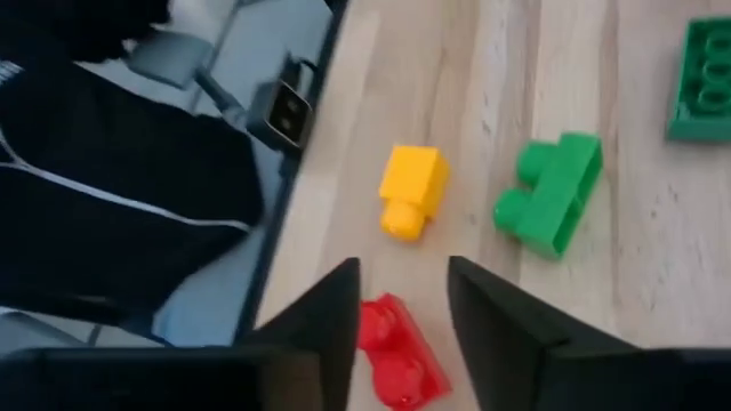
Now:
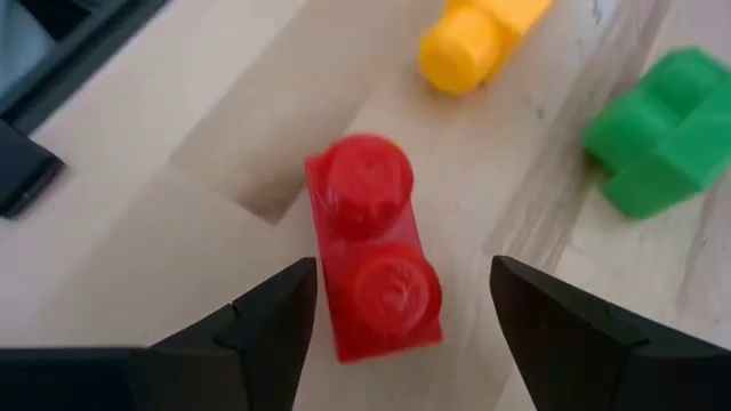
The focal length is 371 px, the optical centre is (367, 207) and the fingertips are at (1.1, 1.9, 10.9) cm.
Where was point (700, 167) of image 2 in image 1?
[546, 230]
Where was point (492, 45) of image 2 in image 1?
[413, 212]
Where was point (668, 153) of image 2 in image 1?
[524, 229]
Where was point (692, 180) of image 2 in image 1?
[545, 240]
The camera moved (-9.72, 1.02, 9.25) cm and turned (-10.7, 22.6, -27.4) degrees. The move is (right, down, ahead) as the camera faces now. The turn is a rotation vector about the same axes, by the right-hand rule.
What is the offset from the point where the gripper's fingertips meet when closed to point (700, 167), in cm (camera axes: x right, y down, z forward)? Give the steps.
In image 1: (546, 230)
Lens distortion: small
Corrected for the turn = (546, 230) rotated by (10.7, -22.6, 27.4) degrees = (380, 203)
Parallax in x = 380 - 700 = -320 px
Pixels from centre = 380 - 367 = 13 px
Depth = (focal length * move right - pixels from centre * move ahead) / parallax = (371 * (-9.72) - 13 * 9.25) / (-320) = (-3606.12 - 120.25) / (-320) = -3726.37 / (-320) = 11.6 cm
Right of the camera ~ 10.6 cm
Down from the camera ~ -1.3 cm
Offset = (right, down, depth) - fingertips = (10.6, -1.3, 11.6) - (1.1, 1.9, 10.9) = (9.5, -3.2, 0.7) cm
Between the fingers? no
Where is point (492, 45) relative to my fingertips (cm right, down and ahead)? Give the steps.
In image 1: (413, 212)
Lens distortion: small
Corrected for the turn = (413, 212) rotated by (10.7, -22.6, 27.4) degrees = (278, 129)
Parallax in x = 278 - 492 = -214 px
Pixels from centre = 278 - 367 = -89 px
Depth = (focal length * move right - pixels from centre * move ahead) / parallax = (371 * (-9.72) - (-89) * 9.25) / (-214) = (-3606.12 - (-823.25)) / (-214) = -2782.87 / (-214) = 13.0 cm
Right of the camera = (x - centre x) * depth / focal length = (492 - 367) * 13.0 / 371 = 4.4 cm
Down from the camera = (y - centre y) * depth / focal length = (45 - 207) * 13.0 / 371 = -5.7 cm
Offset = (right, down, depth) - fingertips = (4.4, -5.7, 13.0) - (1.1, 1.9, 10.9) = (3.3, -7.6, 2.1) cm
Between the fingers? no
